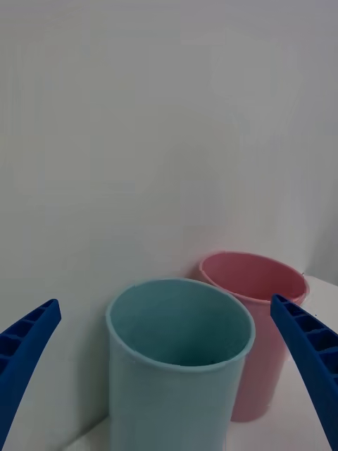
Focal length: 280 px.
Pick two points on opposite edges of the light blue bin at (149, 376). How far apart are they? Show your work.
Real size ≈ 14.2 cm
Opposite edges: (110, 365), (243, 365)
Size in pixels = 243 - 110 = 133 px
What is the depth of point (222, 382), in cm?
26.3
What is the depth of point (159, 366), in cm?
24.3
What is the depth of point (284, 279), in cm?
46.1
